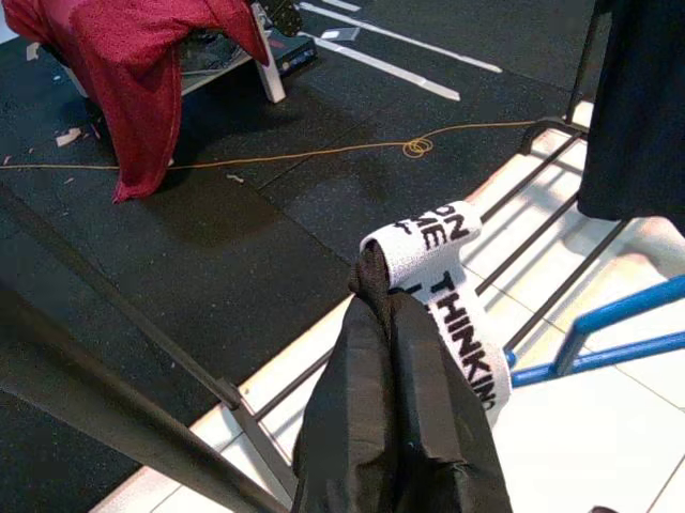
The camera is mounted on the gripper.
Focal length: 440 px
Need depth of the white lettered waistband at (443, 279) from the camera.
The picture puts the white lettered waistband at (443, 279) at a depth of 12.0 centimetres.
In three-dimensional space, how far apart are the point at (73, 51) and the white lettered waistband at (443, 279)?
The Euclidean distance from the point at (73, 51) to the white lettered waistband at (443, 279) measures 138.7 centimetres.
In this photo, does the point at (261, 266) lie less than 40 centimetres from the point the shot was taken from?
No
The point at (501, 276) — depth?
The point at (501, 276) lies at roughly 92.6 centimetres from the camera.
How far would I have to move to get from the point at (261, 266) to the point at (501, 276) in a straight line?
The point at (261, 266) and the point at (501, 276) sit about 54.3 centimetres from each other.
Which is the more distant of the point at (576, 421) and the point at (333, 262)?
As for the point at (576, 421) and the point at (333, 262), the farther away is the point at (333, 262).
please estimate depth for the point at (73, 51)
The distance between the lens and the point at (73, 51) is 114.4 centimetres.
